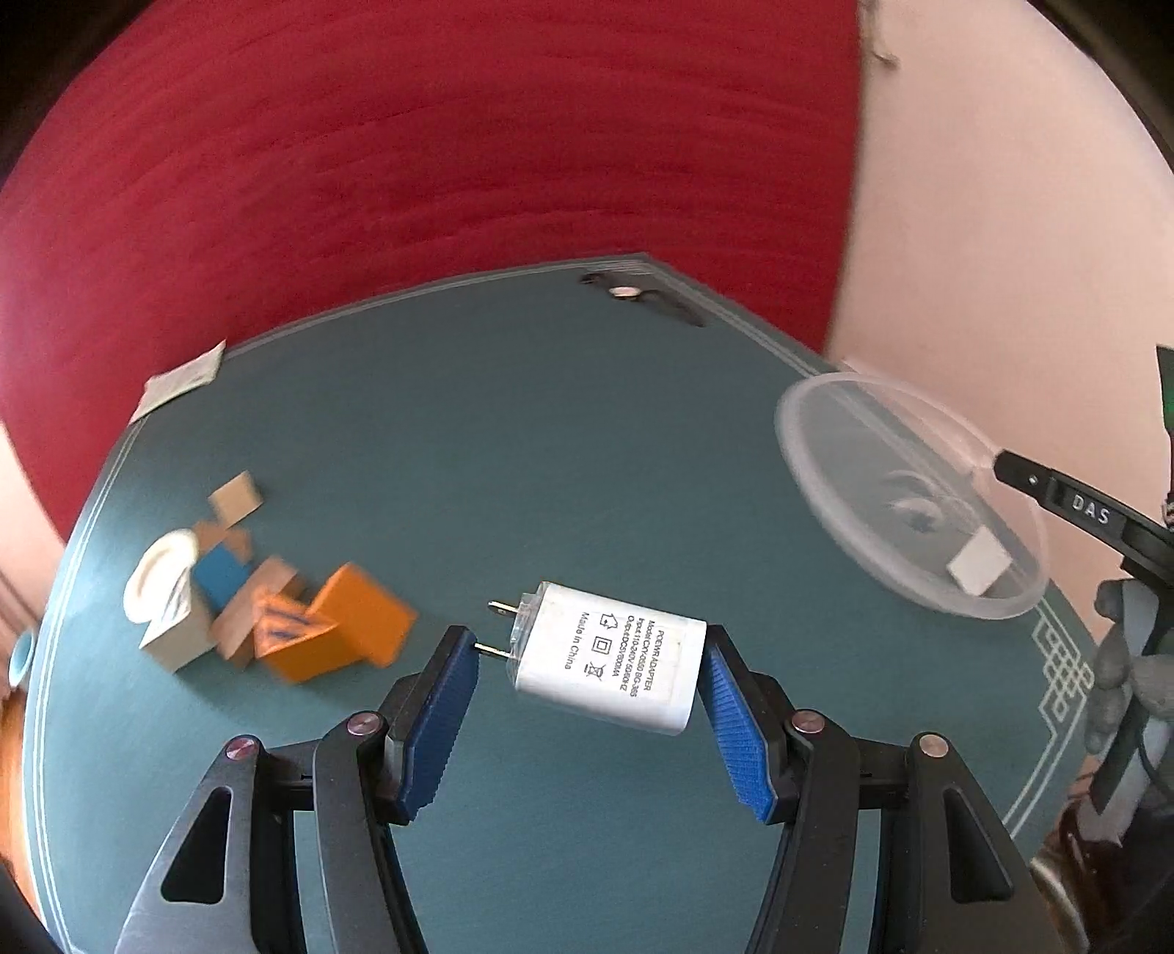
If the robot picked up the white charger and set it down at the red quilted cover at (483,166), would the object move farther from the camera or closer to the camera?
Farther.
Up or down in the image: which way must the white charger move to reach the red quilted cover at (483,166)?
Up.
